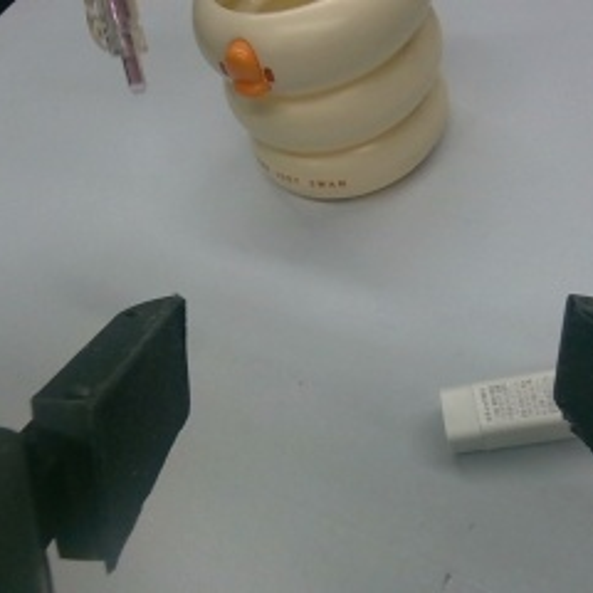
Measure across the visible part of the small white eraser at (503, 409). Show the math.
Real size ≈ 2.3 cm
Edges: (497, 378), (511, 446)
Size in pixels = √((511 - 497)² + (446 - 378)²) = 69 px
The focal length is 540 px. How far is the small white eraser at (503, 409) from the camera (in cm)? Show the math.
Distance = focal length · real size / size in pixels = 540 · 2.3 / 69 = 18.0 cm
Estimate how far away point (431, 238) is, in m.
0.245
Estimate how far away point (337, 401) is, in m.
0.217
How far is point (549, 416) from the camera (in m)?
0.173
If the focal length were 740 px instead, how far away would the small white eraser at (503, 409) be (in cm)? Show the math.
Distance = focal length · real size / size in pixels = 740 · 2.3 / 69 = 24.7 cm
